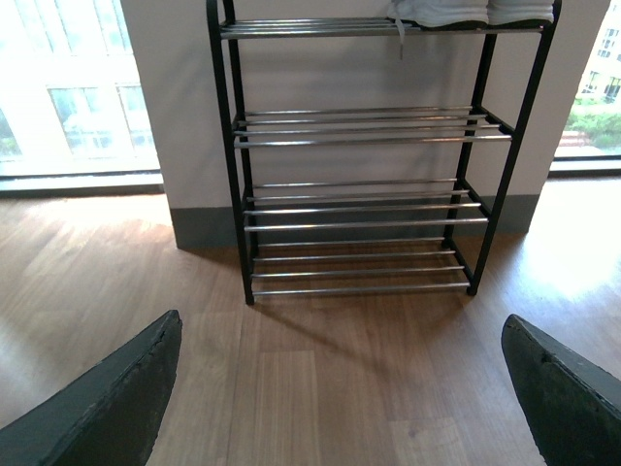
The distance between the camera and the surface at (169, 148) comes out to 875 millimeters.
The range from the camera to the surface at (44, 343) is 741 millimeters.
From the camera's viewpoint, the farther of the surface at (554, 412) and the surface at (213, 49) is the surface at (213, 49).
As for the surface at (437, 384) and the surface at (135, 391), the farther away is the surface at (437, 384).
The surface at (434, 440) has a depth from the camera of 584 millimeters.
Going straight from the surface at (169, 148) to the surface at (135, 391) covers 880 millimeters.
